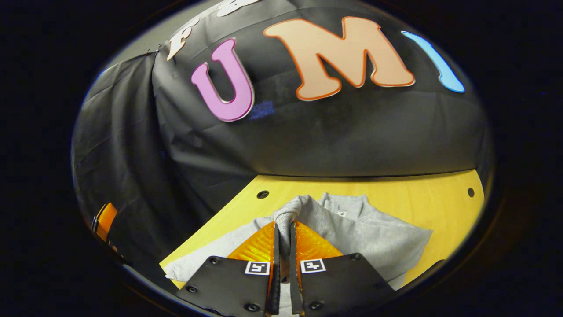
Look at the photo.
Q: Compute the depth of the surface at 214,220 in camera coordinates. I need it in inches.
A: 19 in
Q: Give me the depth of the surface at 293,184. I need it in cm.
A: 56 cm
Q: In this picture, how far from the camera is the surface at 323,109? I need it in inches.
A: 15 in
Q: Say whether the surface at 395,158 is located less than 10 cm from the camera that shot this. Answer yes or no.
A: no
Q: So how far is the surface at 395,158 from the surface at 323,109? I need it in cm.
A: 29 cm
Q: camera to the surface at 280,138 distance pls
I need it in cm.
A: 48 cm
